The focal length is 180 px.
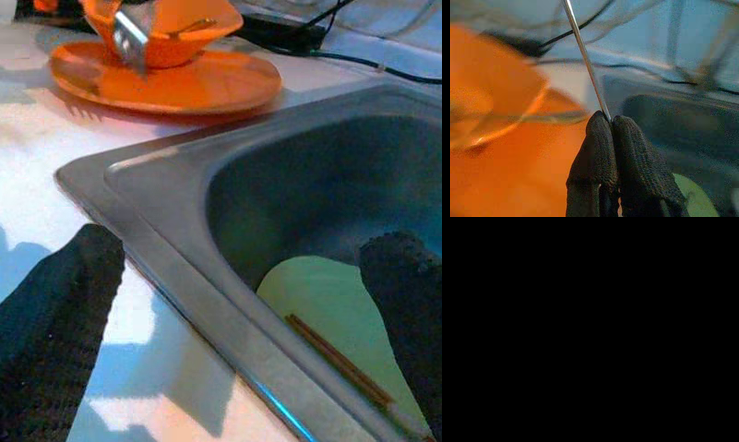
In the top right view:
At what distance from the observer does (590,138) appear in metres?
0.073

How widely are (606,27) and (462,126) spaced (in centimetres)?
33.6

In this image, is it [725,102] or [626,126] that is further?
[725,102]

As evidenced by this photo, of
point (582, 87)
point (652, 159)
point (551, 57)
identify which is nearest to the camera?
point (652, 159)

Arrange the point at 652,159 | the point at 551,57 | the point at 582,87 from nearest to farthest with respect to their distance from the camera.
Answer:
1. the point at 652,159
2. the point at 582,87
3. the point at 551,57

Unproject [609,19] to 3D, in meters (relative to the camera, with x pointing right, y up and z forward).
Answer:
(0.029, 0.189, 0.393)

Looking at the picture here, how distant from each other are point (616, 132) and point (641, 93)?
0.337m

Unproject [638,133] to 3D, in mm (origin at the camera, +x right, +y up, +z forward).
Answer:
(17, -10, 73)

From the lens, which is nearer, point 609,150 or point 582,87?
point 609,150

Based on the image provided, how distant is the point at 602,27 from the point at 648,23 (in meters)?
0.099

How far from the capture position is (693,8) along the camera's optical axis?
378mm

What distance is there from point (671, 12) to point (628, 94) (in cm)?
19.6

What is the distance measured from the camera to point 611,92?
37.6 cm

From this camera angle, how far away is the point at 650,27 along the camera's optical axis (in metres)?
0.405

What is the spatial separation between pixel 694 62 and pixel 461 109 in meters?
0.474

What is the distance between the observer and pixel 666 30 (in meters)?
0.406

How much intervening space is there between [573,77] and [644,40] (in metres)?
0.191

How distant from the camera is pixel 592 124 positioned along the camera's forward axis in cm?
8.2

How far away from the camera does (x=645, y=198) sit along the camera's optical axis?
0.178 feet

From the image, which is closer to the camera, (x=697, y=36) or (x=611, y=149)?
(x=611, y=149)

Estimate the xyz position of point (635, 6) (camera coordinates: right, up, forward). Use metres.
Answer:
(0.082, 0.207, 0.375)

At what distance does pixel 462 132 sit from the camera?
6.98 inches

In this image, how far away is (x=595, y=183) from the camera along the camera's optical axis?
0.185ft
